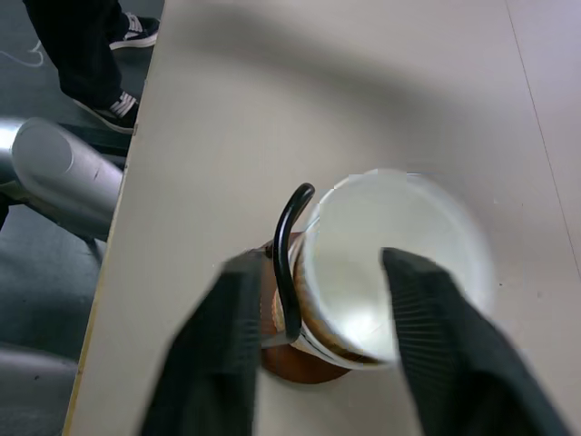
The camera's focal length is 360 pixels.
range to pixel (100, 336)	22.5 centimetres.
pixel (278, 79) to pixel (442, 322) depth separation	25.8 centimetres.
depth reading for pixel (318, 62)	34.0 centimetres.
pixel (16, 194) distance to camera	37.4 centimetres.
